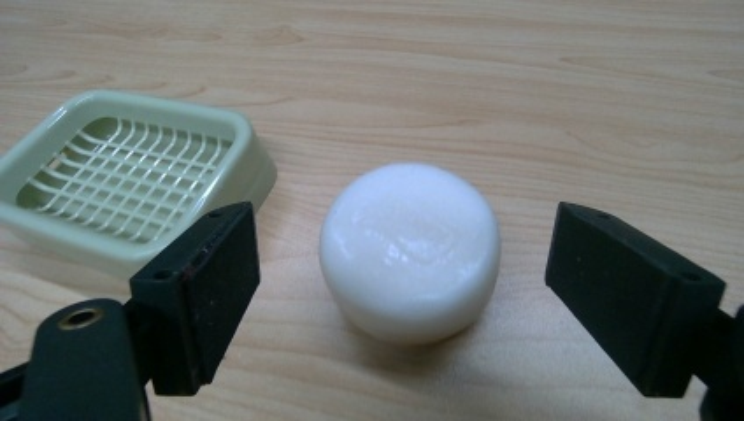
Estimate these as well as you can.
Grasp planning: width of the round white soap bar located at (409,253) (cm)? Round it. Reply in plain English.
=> The round white soap bar located at (409,253) measures 6 centimeters across.
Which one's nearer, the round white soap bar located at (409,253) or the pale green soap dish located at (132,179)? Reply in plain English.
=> Between the pale green soap dish located at (132,179) and the round white soap bar located at (409,253), the nearer to the camera turns out to be the round white soap bar.
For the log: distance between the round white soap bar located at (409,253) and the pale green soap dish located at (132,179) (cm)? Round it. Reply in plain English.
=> The round white soap bar located at (409,253) and the pale green soap dish located at (132,179) sit about 15 centimeters from each other.
